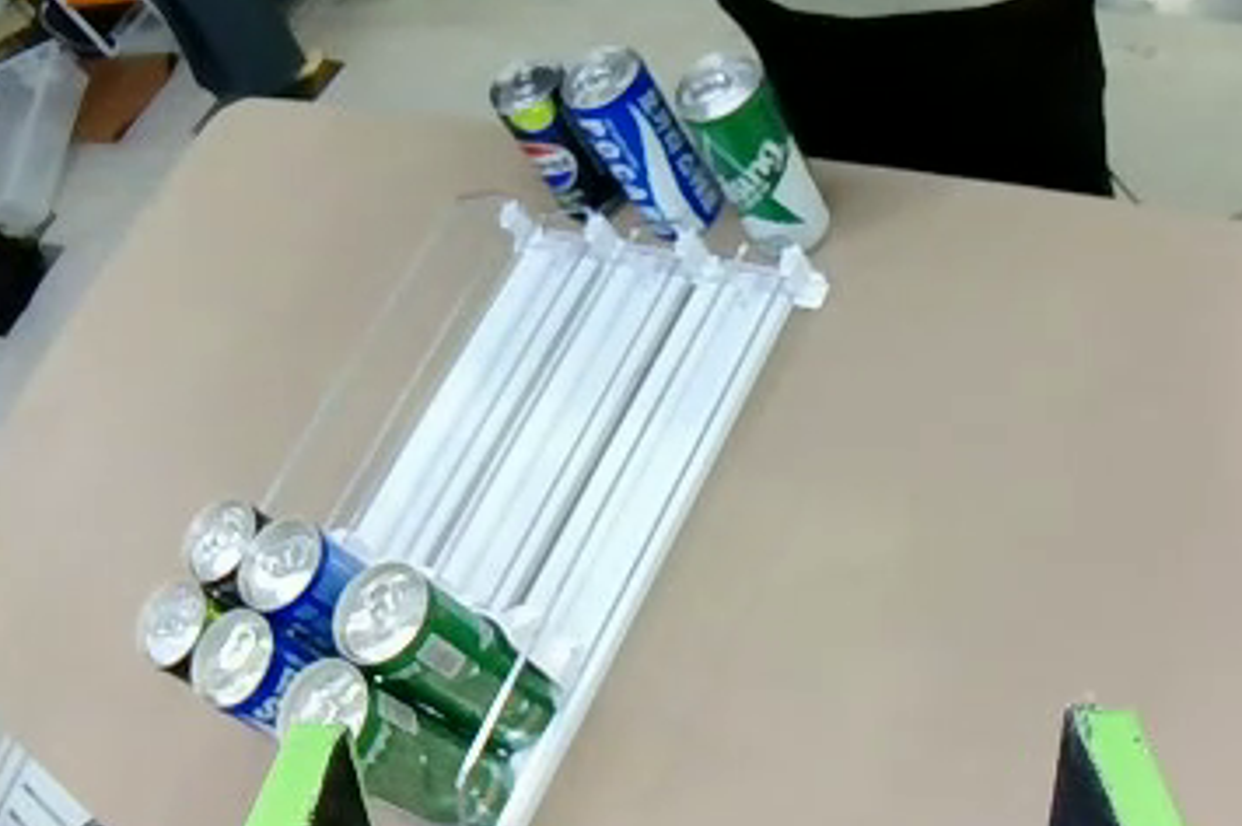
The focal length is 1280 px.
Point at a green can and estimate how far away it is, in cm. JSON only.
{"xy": [425, 645], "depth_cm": 55.3}
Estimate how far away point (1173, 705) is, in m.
0.54
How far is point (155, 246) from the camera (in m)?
1.08
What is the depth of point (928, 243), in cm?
74.2
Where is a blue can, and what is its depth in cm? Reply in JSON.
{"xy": [299, 572], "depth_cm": 59.1}
